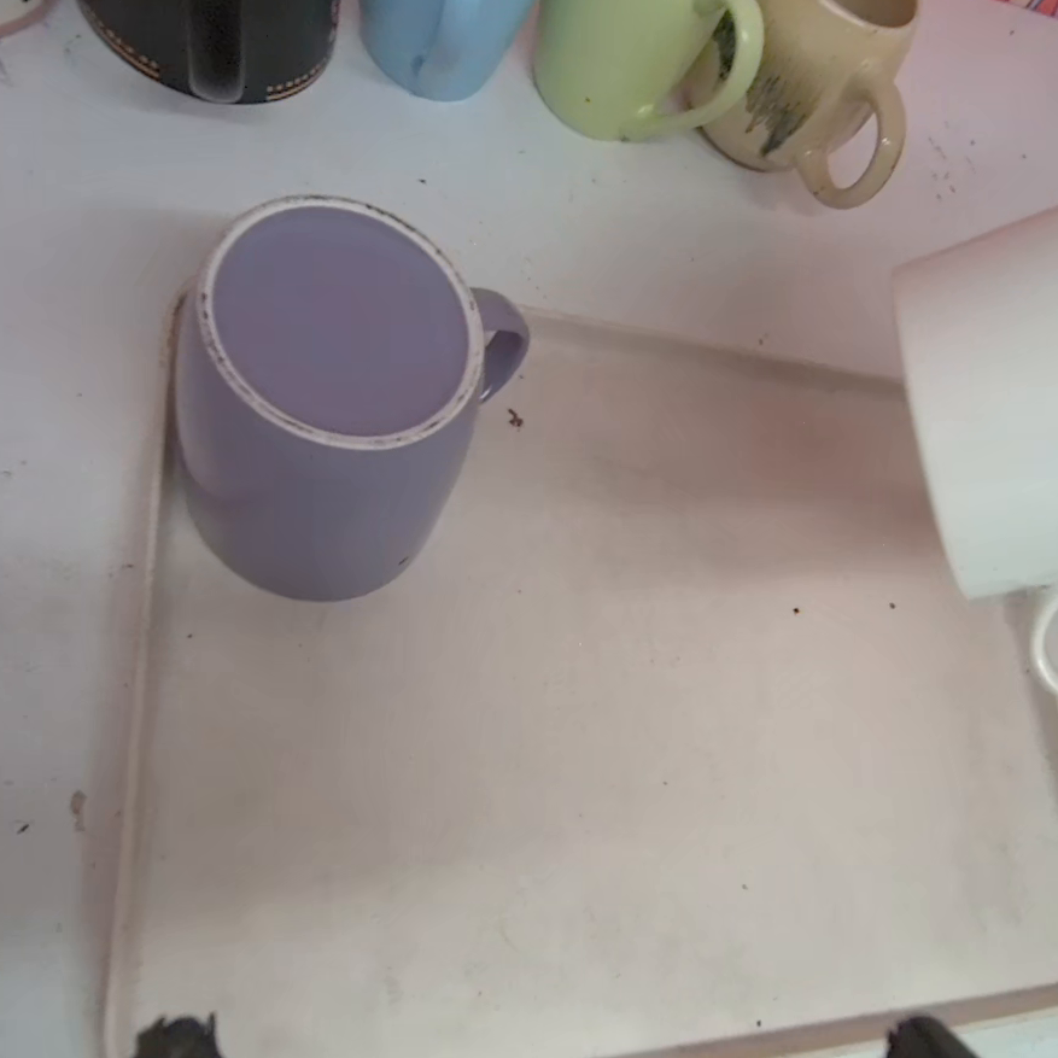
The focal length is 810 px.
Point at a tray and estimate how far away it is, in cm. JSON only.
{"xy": [620, 807], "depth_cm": 29.0}
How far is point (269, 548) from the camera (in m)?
0.245
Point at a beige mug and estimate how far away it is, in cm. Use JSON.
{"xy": [837, 63], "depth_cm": 36.1}
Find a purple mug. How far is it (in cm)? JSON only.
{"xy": [346, 355], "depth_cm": 21.2}
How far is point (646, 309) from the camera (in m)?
0.375
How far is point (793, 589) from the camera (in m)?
0.349
